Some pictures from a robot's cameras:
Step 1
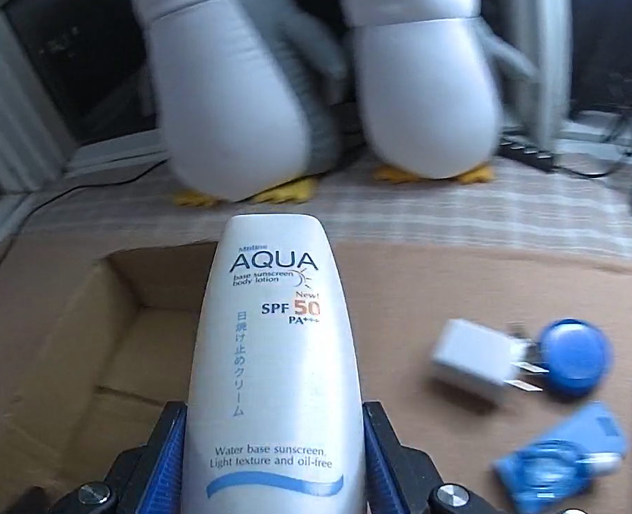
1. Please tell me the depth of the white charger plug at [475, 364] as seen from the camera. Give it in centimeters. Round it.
Looks like 22 cm.
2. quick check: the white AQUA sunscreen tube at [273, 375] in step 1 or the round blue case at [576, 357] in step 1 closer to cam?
The closer one is the white AQUA sunscreen tube.
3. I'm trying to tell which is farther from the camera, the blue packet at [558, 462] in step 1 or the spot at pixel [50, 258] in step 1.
The spot at pixel [50, 258] in step 1 is the more distant one.
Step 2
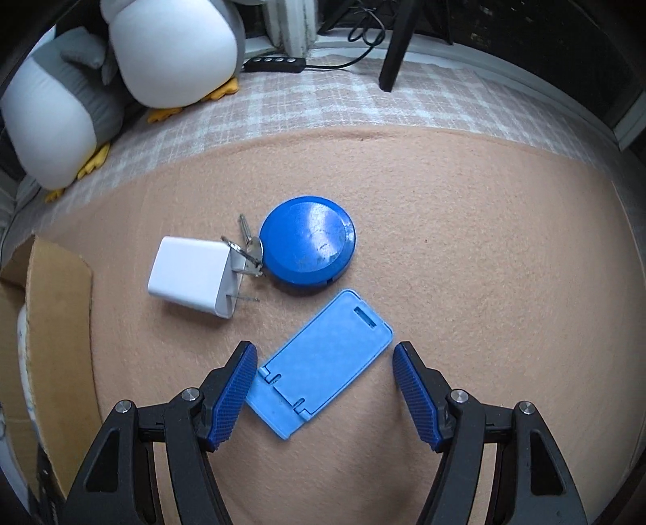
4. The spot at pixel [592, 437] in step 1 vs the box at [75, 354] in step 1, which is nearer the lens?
Going with the spot at pixel [592, 437] in step 1.
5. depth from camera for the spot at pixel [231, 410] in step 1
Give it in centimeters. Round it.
Around 10 cm.
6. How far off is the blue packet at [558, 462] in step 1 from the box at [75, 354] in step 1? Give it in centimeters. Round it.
About 32 cm apart.
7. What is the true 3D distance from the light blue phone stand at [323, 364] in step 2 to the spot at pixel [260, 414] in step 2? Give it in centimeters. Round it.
approx 4 cm
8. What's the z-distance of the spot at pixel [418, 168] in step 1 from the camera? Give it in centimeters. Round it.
That's 37 cm.
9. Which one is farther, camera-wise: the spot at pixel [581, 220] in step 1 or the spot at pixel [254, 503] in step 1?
I think the spot at pixel [581, 220] in step 1.
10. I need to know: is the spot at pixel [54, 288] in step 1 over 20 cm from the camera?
yep
